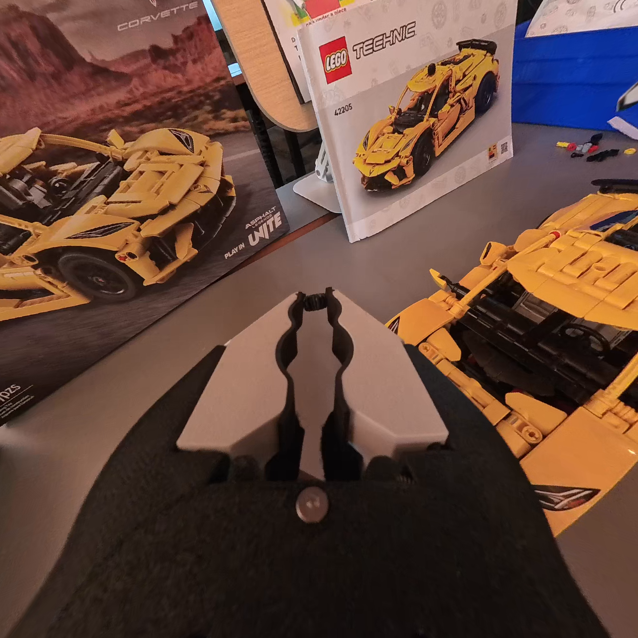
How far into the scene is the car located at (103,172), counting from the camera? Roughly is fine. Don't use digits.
twenty-three centimetres

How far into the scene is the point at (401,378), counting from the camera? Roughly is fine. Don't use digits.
eight centimetres

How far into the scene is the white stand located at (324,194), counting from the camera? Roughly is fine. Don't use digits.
forty-three centimetres

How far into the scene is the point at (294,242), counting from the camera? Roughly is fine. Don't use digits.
thirty-seven centimetres

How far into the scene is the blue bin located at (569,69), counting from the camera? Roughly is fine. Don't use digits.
thirty-five centimetres

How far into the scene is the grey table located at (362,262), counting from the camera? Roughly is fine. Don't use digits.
thirty-one centimetres

